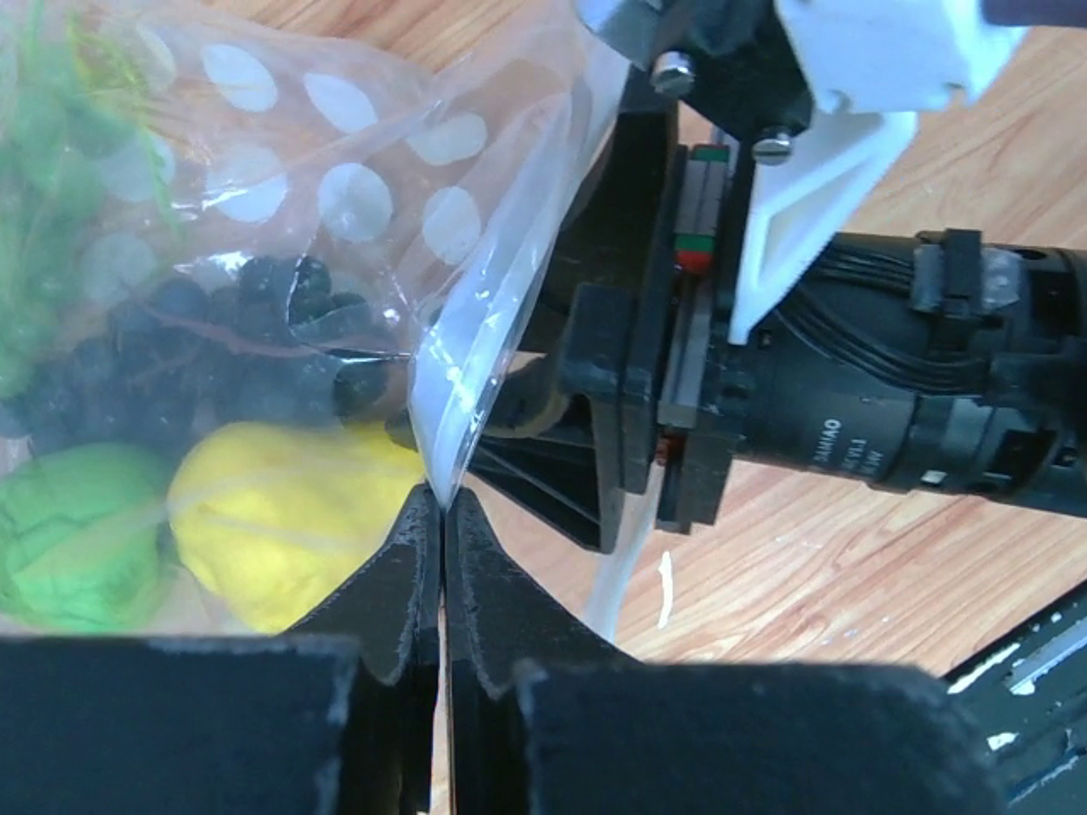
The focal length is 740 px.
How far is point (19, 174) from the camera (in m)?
0.262
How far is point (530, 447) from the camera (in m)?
0.207
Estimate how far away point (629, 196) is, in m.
0.170
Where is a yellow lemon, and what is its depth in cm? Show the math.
Position in the image: (264, 518)
Endpoints: (200, 584), (361, 423)
Size in the image = sqrt((361 - 200)^2 + (584 - 423)^2) = 228 px
True size ≈ 7.2 cm
Depth = focal length * true size / size in the image = 740 * 7.2 / 228 = 23.4 cm
